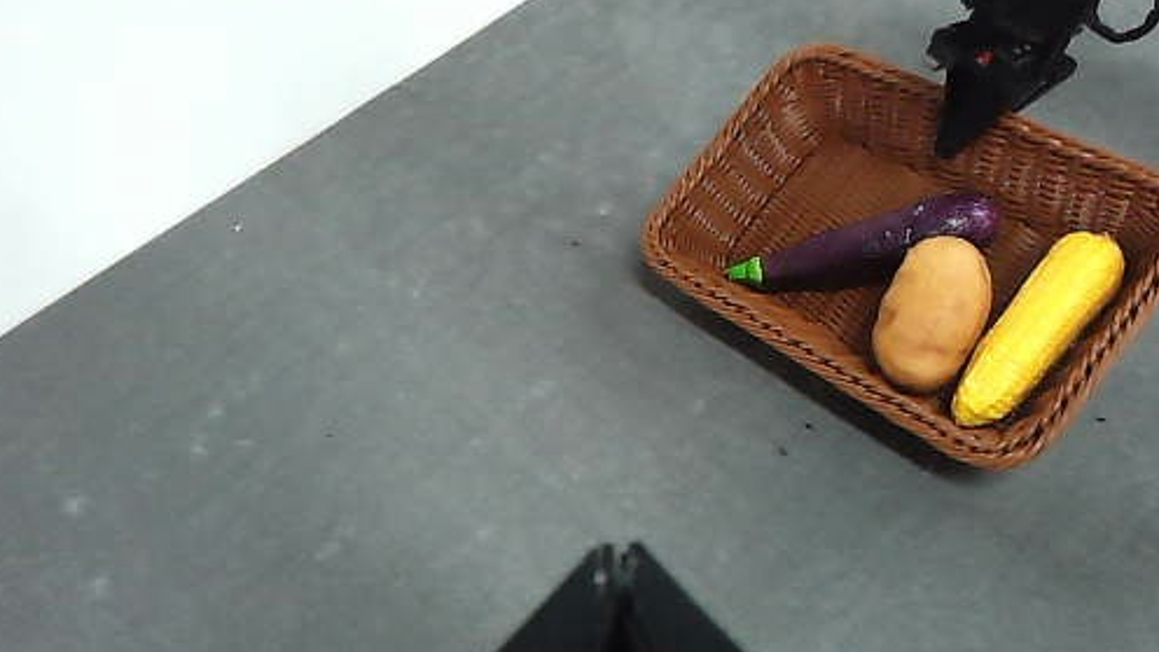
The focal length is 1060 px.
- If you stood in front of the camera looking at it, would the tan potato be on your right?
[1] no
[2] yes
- 1
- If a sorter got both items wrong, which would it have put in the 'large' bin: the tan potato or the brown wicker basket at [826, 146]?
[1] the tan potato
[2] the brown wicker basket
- 1
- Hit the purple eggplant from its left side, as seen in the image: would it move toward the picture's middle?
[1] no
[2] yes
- 1
